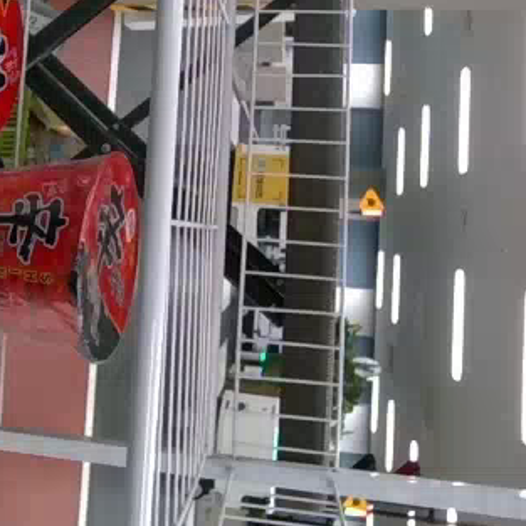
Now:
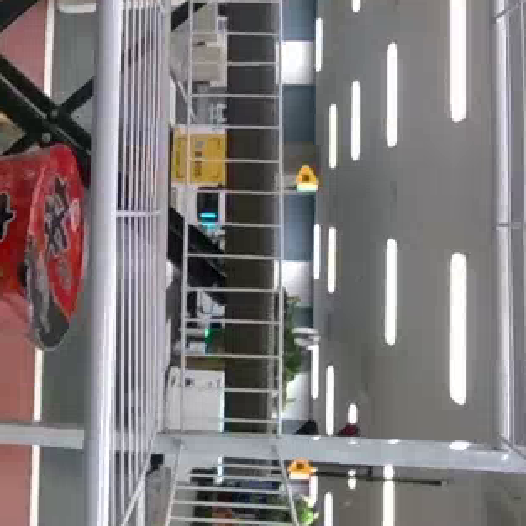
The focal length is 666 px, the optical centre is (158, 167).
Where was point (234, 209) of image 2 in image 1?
[295, 227]
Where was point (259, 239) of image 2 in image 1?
[321, 259]
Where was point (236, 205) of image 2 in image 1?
[297, 224]
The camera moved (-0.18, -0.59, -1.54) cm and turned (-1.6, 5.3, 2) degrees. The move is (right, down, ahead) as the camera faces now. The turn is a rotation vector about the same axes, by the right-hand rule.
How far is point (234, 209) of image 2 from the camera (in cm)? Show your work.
Same point in image 1: (295, 227)
Lens distortion: small
Without the rotation = (295, 227) rotated by (1.6, -5.3, -2) degrees = (233, 204)
Shift in y = 204 − 209 = -5 px, too small to triangulate
Depth ≈ 58.5 cm
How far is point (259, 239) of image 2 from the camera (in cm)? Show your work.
Same point in image 1: (321, 259)
Lens distortion: small
Without the rotation = (321, 259) rotated by (1.6, -5.3, -2) degrees = (259, 234)
Shift in y = 234 − 239 = -5 px, too small to triangulate
Depth ≈ 57.4 cm
